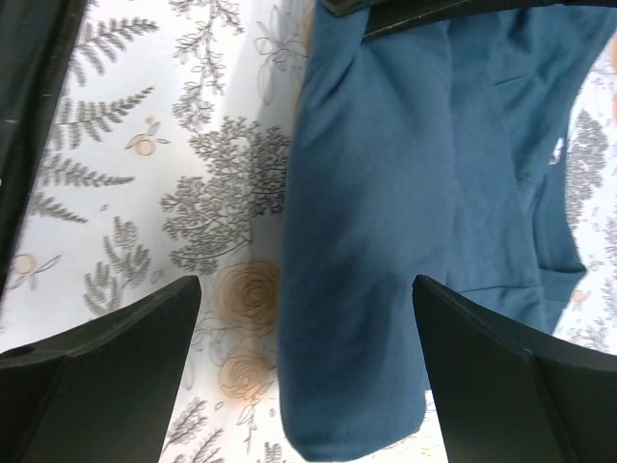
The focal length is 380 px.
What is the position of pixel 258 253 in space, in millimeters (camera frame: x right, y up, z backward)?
(-26, -9, -198)

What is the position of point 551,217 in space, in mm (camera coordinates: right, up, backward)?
(167, 12, -257)

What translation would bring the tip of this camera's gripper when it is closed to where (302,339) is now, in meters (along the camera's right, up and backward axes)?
(-0.001, -0.022, -0.002)

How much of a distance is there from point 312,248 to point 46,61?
0.14 m

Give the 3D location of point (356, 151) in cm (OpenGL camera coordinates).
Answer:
(1.9, 3.3, -15.0)

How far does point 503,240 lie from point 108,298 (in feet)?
0.75

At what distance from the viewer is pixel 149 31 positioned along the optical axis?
0.17 m

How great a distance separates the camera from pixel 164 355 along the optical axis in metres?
0.11

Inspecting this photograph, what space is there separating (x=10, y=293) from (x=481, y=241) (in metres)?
0.25

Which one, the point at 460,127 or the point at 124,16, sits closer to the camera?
the point at 124,16

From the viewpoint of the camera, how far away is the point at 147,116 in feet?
0.58

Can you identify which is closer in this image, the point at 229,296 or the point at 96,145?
the point at 96,145

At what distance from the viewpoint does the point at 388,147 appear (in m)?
0.16

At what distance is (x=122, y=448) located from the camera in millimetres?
89

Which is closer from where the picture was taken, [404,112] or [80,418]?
[80,418]

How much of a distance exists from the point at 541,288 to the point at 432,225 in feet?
0.43

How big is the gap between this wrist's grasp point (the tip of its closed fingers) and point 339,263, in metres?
0.02

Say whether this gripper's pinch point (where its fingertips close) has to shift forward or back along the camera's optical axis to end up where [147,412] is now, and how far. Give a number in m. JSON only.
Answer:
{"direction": "back", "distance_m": 0.047}

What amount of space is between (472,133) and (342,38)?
0.12 m

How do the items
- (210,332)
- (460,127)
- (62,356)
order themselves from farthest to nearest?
1. (460,127)
2. (210,332)
3. (62,356)

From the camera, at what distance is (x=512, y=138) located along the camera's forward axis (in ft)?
0.79

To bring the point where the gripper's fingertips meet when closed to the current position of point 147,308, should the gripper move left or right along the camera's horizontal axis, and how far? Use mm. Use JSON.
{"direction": "left", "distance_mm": 44}

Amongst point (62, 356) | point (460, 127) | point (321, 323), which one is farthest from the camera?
point (460, 127)

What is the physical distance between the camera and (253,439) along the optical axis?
0.670 feet

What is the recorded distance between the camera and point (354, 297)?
151 millimetres

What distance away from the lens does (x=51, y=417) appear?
6.4 cm

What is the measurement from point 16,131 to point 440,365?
0.19 m
